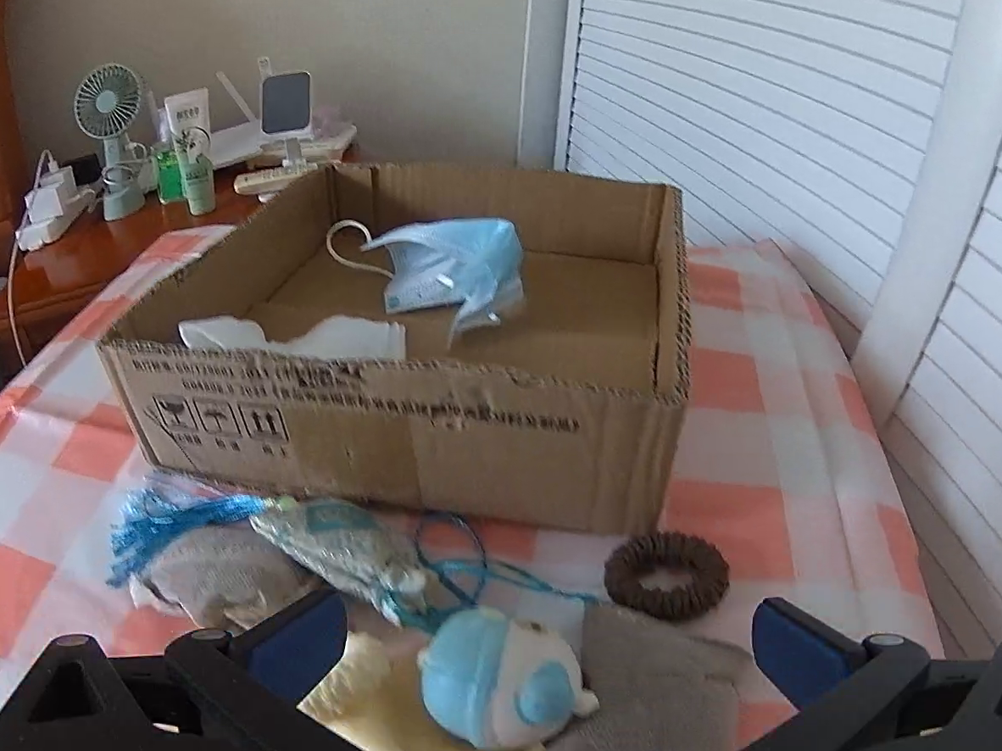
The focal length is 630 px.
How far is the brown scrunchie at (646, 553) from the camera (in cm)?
24.9
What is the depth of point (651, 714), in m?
0.189
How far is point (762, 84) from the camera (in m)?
0.474
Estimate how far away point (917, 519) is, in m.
0.362
